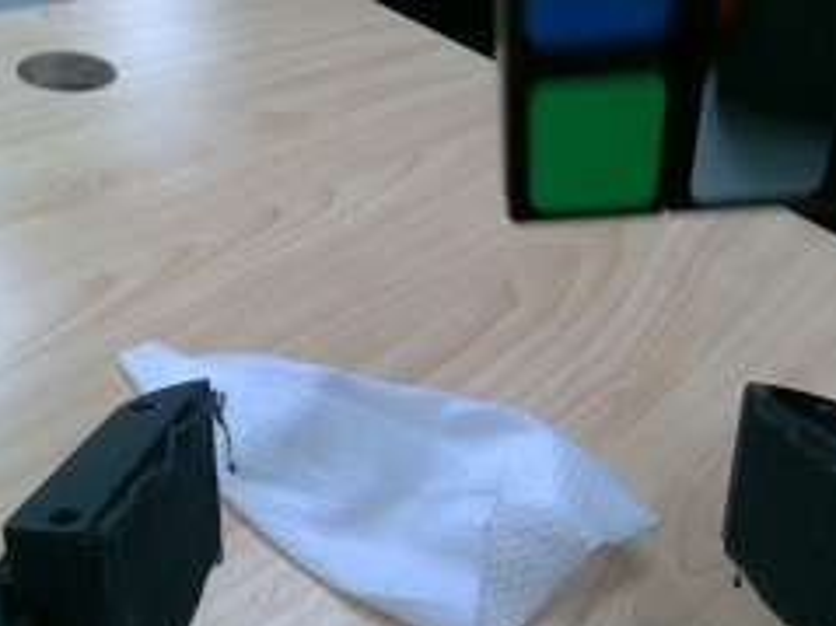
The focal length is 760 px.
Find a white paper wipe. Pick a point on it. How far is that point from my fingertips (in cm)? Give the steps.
Where the fingertips would meet: pixel (465, 433), depth ~ 11.2 cm
White paper wipe: pixel (411, 487), depth ~ 23.3 cm
Forward = object depth - fingertip depth = 23.3 - 11.2 = 12.1 cm
Right of the fingertips ~ -0.6 cm
Down from the fingertips ~ 1.9 cm
Distance = sqrt(forward**2 + right**2 + down**2) = sqrt(12.1**2 + (-0.6)**2 + 1.9**2) = 12.3 cm
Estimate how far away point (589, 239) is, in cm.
36.9
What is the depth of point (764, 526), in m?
0.096
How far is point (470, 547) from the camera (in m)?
0.219
